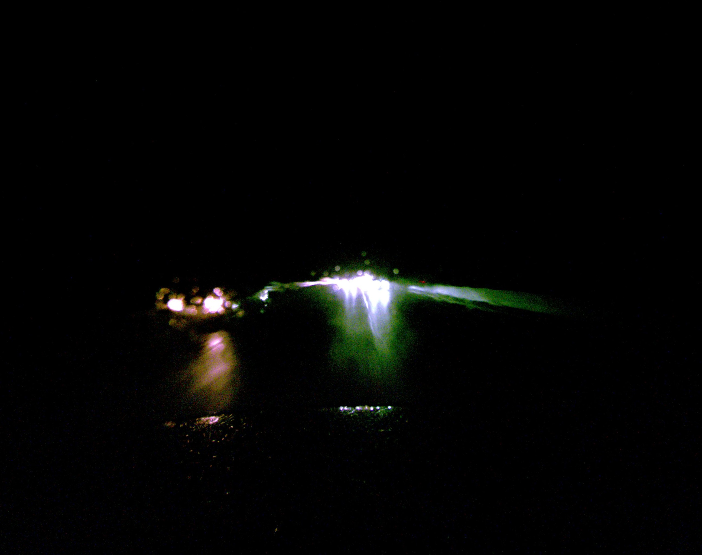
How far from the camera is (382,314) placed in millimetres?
10935

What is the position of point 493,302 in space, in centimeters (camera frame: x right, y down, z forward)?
(584, 93, 1018)

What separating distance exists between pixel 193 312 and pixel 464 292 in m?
12.2

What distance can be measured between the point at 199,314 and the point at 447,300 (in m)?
13.0

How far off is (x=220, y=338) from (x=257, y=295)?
157 inches

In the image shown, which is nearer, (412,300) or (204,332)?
(204,332)

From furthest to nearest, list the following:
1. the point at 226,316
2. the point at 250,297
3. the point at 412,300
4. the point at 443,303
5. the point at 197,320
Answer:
the point at 412,300
the point at 443,303
the point at 250,297
the point at 226,316
the point at 197,320

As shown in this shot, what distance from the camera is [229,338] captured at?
24.2 feet

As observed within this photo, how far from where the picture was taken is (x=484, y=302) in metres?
11.0

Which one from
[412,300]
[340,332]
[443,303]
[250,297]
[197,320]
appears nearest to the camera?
[340,332]

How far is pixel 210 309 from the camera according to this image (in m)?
8.42

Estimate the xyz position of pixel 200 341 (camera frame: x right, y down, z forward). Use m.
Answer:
(-4.58, 1.82, 7.41)

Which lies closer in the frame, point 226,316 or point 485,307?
point 226,316

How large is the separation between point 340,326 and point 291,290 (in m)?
29.6

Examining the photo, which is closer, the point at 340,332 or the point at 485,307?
the point at 340,332

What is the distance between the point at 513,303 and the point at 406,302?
22.1 feet

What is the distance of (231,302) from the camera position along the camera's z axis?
9222 mm

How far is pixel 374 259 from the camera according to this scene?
11.6 feet

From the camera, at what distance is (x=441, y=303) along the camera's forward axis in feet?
46.1

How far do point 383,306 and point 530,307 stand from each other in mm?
6909

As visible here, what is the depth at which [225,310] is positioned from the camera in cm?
871

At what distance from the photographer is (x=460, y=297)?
1348cm

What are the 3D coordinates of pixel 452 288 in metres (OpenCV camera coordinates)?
(6.08, 0.48, 14.91)
